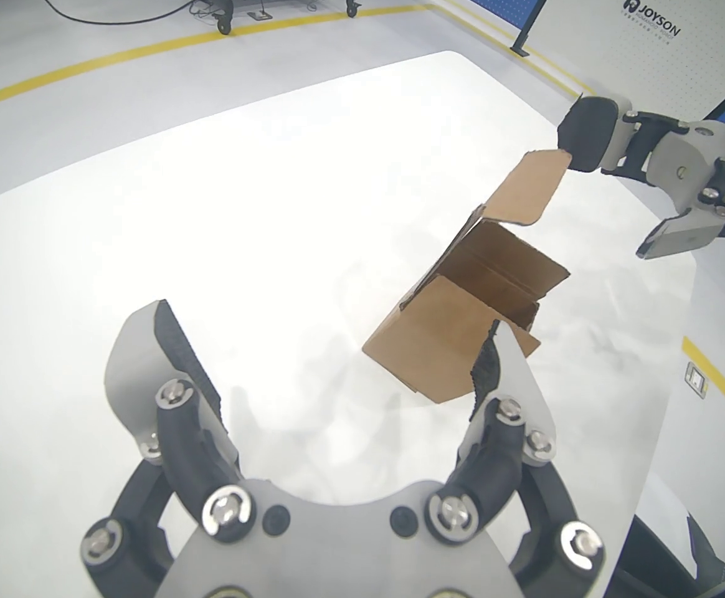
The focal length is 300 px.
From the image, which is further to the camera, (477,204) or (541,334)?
(477,204)

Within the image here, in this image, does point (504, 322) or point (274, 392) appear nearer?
point (504, 322)

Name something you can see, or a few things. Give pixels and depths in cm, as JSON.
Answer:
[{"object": "carton", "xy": [461, 326], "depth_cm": 17.6}]

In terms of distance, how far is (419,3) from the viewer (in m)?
2.393

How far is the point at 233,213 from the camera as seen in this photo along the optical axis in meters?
0.280

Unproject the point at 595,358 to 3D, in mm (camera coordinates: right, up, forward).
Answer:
(255, -65, 329)

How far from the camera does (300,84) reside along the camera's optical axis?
145.4cm

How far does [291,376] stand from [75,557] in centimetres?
17.1

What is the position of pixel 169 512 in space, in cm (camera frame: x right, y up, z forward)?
(-12.2, -13.5, 16.9)

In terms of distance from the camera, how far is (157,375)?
0.242 feet

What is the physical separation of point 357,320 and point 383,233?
0.108 m

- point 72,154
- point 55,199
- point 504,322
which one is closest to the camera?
point 504,322

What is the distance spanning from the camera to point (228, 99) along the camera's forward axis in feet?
4.191

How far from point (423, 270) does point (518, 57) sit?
300.5 cm

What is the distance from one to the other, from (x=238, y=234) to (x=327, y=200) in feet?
0.335

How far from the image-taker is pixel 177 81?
1.255m

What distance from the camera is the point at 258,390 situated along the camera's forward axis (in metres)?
0.218

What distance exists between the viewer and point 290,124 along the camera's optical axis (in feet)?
1.180
